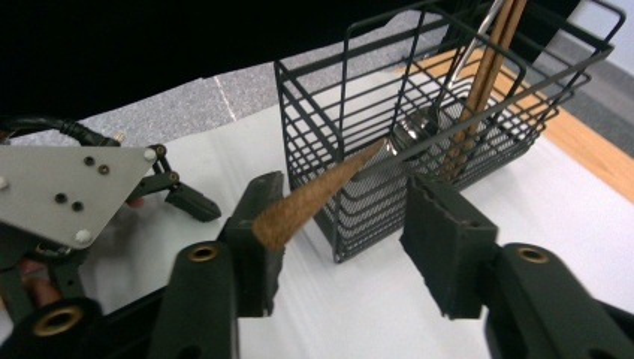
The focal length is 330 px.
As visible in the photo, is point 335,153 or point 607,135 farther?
point 607,135

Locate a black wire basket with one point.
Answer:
(417, 127)

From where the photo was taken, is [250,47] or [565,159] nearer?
[565,159]

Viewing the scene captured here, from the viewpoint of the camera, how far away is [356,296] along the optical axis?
0.24m

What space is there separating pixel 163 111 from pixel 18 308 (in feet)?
4.09

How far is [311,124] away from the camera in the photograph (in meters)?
0.16

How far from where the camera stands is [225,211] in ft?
0.92

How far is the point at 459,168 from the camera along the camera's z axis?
245 mm

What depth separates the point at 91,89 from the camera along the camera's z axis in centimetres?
96.7

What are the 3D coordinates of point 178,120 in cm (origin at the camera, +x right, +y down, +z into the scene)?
(-52.7, -22.4, 124.4)

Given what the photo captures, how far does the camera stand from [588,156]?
1.133 feet

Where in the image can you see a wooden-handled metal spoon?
(314, 195)

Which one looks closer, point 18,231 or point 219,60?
point 18,231

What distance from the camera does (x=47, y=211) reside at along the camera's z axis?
0.14m

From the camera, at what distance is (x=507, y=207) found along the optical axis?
285mm

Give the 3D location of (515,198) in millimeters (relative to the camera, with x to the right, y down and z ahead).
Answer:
(179, 18, 291)

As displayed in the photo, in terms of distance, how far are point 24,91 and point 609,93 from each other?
207.2cm

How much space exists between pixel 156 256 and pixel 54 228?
0.413 feet

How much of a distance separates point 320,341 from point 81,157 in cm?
18.1
